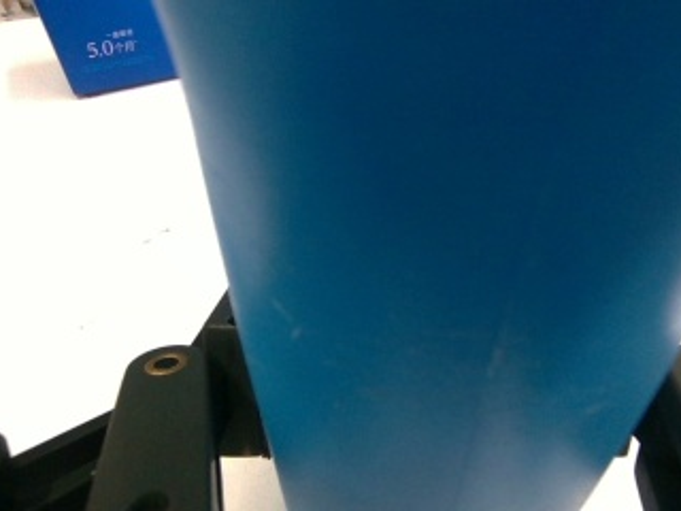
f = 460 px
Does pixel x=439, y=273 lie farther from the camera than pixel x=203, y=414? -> no
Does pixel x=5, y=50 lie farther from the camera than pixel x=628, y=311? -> yes
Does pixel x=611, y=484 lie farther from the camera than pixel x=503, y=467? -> yes
